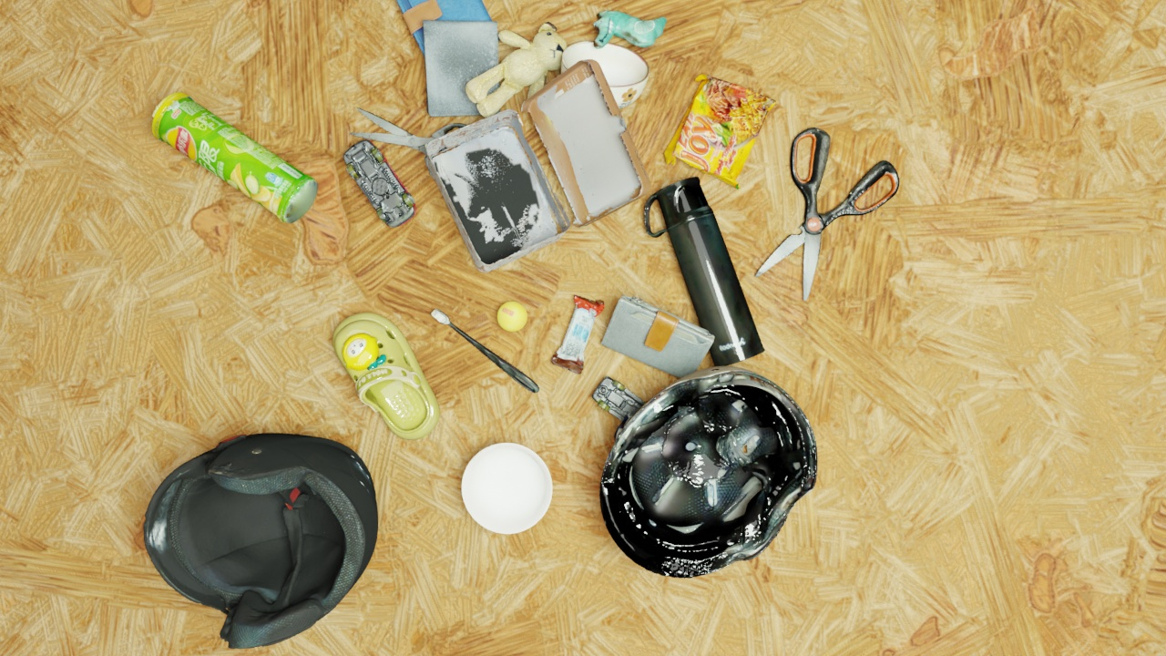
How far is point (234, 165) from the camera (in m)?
1.073
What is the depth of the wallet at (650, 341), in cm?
107.8
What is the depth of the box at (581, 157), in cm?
105.8
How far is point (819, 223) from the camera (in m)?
1.088
